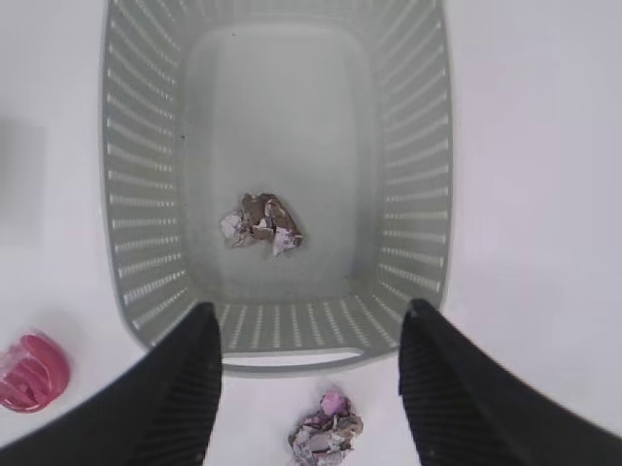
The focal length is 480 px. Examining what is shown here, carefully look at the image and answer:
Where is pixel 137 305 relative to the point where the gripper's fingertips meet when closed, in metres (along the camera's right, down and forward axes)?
(-0.080, 0.016, 0.100)

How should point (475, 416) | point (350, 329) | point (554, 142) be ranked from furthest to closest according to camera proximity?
point (554, 142) > point (350, 329) > point (475, 416)

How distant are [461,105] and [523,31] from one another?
6.4 centimetres

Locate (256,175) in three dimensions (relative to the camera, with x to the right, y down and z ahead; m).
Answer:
(-0.036, -0.025, 0.305)

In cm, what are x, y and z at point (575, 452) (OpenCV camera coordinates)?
(3.3, 3.0, 6.0)

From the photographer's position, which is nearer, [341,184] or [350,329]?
[350,329]

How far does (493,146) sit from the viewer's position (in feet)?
1.029

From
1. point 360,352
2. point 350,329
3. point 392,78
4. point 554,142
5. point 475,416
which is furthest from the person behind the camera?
point 554,142

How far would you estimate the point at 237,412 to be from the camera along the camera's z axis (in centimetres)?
30.0

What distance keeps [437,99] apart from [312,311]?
0.138 metres

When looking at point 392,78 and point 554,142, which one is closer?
point 392,78

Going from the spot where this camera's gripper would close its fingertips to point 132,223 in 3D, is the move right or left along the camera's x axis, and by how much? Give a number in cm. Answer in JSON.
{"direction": "left", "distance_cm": 8.7}

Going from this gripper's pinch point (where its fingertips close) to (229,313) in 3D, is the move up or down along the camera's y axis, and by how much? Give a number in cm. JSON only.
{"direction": "down", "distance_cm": 3.2}

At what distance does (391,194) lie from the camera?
0.296 meters

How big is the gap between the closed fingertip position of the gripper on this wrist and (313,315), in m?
0.159

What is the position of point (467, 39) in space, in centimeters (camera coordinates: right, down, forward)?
(10.1, -11.5, 31.4)

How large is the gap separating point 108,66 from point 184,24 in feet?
0.295

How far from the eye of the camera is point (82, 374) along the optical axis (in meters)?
0.296

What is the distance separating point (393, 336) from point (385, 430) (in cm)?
11.0

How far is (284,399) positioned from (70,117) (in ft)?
0.727

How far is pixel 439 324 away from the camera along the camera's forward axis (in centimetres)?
10.2

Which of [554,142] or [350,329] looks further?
[554,142]

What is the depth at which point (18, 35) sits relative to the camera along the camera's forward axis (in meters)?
0.300

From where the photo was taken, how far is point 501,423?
0.069m

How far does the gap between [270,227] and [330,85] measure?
0.335ft

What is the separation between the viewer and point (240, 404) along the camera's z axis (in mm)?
300

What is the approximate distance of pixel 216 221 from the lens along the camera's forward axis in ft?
0.988
